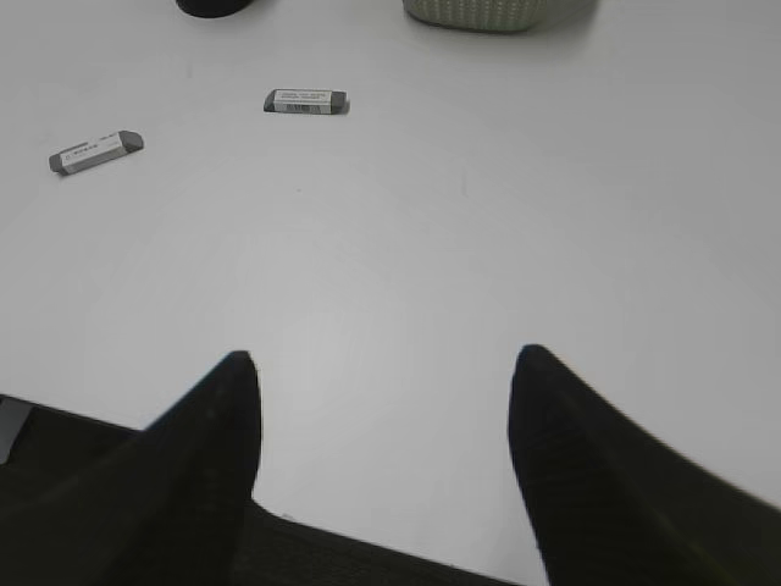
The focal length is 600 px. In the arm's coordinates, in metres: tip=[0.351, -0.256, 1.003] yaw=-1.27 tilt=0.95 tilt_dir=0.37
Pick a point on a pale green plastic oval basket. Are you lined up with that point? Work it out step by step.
Pale green plastic oval basket: pixel (500, 18)
Spot straight below the gripper: (424, 529)
Gap right in the picture ~ 0.077 m
Gap up in the picture ~ 0.368 m
Picture right, in the arm's axes = (cos(yaw), sin(yaw)) = (cos(-1.27), sin(-1.27)) = (0.296, -0.955)
Picture up, in the arm's axes = (-sin(yaw), cos(yaw)) = (0.955, 0.296)
Move = gap right * picture right + gap up * picture up = 0.077 * (0.296, -0.955) + 0.368 * (0.955, 0.296) = (0.374, 0.035) m
New position = tip + move = (0.351, -0.256) + (0.374, 0.035) = (0.725, -0.221) m
Length of the move = sqrt(0.374**2 + 0.035**2) = 0.376 m
Lined up (within 0.02 m)? 0.376 >= 0.02, so no
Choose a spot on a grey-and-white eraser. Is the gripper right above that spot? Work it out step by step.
Grey-and-white eraser: pixel (90, 153)
Spot straight below the gripper: (424, 529)
Gap right in the picture ~ -0.230 m
Gap up in the picture ~ 0.259 m
Picture right, in the arm's axes = (cos(yaw), sin(yaw)) = (cos(-1.27), sin(-1.27)) = (0.296, -0.955)
Picture up, in the arm's axes = (-sin(yaw), cos(yaw)) = (0.955, 0.296)
Move = gap right * picture right + gap up * picture up = -0.230 * (0.296, -0.955) + 0.259 * (0.955, 0.296) = (0.179, 0.296) m
New position = tip + move = (0.351, -0.256) + (0.179, 0.296) = (0.530, 0.040) m
Length of the move = sqrt(0.179**2 + 0.296**2) = 0.346 m
Lined up (within 0.02 m)? 0.346 >= 0.02, so no
